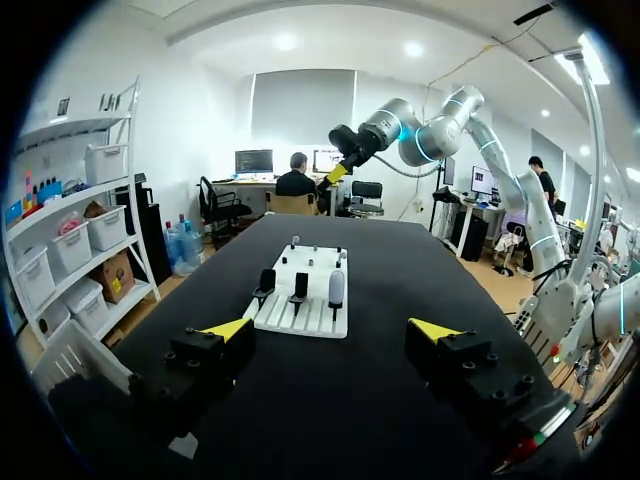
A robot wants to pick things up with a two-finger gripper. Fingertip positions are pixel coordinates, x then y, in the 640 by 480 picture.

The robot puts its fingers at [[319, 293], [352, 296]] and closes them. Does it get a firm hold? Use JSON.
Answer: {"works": true}

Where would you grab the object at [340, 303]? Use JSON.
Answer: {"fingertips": [[321, 294], [350, 295]]}

